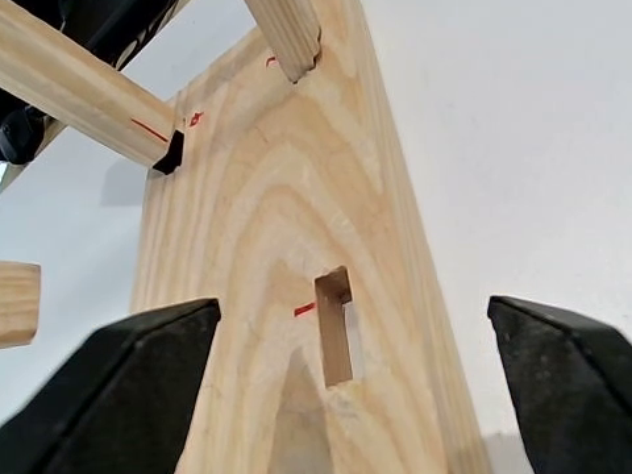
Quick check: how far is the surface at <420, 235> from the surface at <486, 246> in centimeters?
About 2.2 cm apart.
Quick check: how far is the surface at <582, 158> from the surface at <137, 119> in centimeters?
About 19.6 cm apart.
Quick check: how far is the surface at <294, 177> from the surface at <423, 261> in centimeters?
About 6.2 cm apart.
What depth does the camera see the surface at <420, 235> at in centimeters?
Maybe 13.6 cm.
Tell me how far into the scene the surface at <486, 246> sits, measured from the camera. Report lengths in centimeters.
Around 12.5 cm.
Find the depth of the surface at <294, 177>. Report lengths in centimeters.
Somewhere near 16.0 cm.
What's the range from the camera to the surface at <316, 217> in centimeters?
14.3 cm or so.
